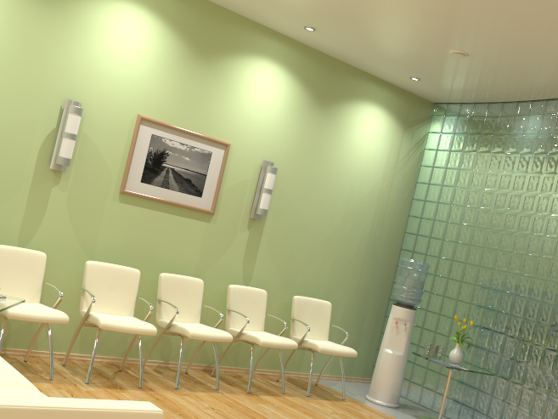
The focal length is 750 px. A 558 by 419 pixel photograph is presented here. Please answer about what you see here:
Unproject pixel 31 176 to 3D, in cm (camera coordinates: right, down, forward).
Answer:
(-197, -26, 602)

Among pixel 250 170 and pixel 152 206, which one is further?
pixel 250 170

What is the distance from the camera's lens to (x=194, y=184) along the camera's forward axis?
22.8ft

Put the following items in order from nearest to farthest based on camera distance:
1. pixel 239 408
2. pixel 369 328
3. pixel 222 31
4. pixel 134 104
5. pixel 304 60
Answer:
pixel 239 408, pixel 134 104, pixel 222 31, pixel 304 60, pixel 369 328

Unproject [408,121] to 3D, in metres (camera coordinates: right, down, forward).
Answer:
(1.48, -1.00, 8.61)

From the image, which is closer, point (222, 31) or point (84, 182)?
point (84, 182)

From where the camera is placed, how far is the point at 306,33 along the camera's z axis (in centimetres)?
715

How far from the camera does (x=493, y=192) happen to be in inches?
309

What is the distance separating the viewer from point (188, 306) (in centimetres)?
682

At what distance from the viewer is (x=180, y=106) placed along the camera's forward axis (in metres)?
6.78

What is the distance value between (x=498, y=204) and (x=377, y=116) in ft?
5.29

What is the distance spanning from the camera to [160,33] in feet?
21.5

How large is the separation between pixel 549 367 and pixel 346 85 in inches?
136

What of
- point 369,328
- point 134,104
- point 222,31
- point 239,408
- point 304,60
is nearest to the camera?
point 239,408

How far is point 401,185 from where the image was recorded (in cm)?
866

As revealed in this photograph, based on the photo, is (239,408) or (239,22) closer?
(239,408)

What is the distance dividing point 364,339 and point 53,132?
432 cm

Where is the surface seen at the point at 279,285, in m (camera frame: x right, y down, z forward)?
(0.01, 0.78, 7.73)

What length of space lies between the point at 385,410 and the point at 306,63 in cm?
353

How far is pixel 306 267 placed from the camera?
26.0 ft

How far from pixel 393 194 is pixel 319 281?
1394 mm

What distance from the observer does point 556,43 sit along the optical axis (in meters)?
5.78

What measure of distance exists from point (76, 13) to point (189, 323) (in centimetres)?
283
